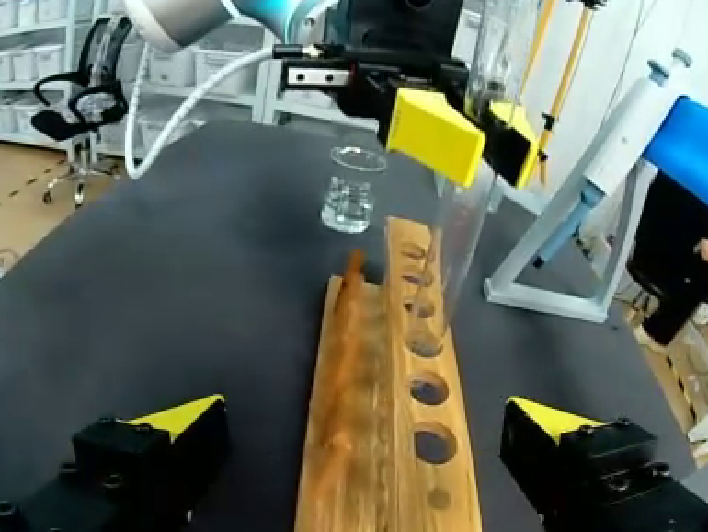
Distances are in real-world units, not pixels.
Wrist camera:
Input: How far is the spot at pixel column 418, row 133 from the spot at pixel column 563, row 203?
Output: 0.257 m
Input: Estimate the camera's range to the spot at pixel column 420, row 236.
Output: 0.291 m
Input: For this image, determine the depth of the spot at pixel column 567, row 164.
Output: 2.233 m
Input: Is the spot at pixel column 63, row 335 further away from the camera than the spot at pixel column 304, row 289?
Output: no
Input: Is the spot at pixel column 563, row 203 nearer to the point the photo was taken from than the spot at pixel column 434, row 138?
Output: no
